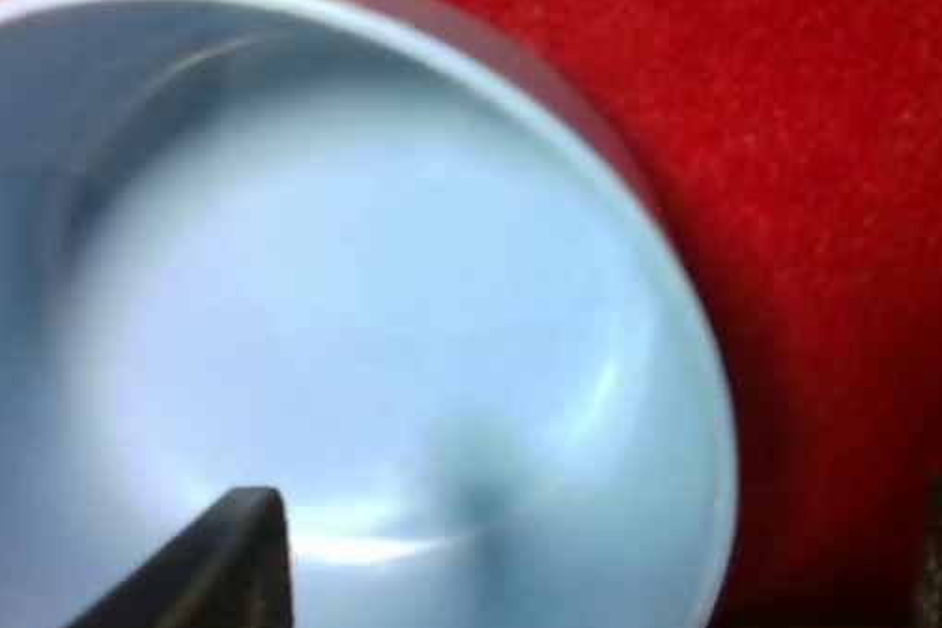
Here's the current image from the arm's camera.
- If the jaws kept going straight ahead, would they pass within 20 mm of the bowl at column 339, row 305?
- No
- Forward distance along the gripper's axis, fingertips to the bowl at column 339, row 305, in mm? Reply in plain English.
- About 59 mm, forward only.
